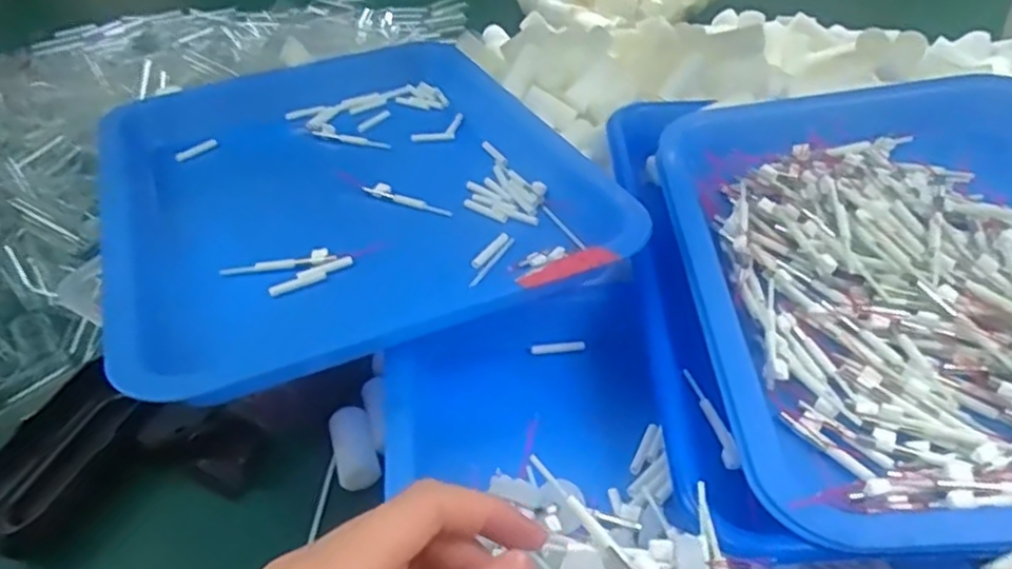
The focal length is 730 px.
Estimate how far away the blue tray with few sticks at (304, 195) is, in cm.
44.9
